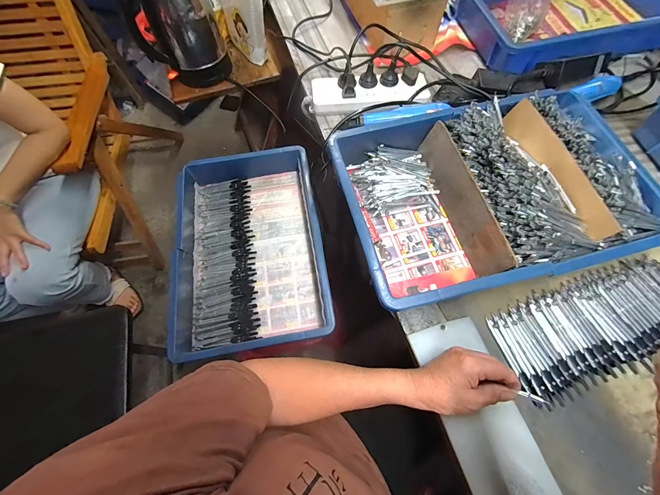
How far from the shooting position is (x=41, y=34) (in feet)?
2.752

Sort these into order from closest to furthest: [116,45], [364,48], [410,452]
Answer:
1. [410,452]
2. [364,48]
3. [116,45]

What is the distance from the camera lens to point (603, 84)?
518mm

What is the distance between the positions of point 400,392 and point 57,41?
4.322 ft

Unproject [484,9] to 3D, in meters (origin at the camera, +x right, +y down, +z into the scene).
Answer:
(0.319, -0.491, 0.575)

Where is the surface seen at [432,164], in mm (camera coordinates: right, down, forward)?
(174, -141, 472)

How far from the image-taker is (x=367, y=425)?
17.83 inches

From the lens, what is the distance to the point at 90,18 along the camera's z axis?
3.607 ft

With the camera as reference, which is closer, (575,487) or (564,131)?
(575,487)

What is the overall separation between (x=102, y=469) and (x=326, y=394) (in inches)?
8.26

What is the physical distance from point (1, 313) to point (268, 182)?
0.726 meters

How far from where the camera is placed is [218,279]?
57.3cm

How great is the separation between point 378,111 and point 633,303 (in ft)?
1.582

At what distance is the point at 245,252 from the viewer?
23.80 inches

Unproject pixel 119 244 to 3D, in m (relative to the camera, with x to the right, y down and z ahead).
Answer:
(-0.768, -0.011, 1.016)

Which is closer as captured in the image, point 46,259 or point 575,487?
point 575,487

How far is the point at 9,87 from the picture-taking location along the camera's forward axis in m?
0.555

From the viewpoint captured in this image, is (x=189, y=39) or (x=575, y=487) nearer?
(x=575, y=487)

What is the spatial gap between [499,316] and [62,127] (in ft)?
3.302

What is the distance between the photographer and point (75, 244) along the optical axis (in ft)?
2.361

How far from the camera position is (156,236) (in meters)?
1.185

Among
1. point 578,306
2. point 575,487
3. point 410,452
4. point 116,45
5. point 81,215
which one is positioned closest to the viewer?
point 575,487

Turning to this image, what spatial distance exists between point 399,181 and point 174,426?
426 millimetres
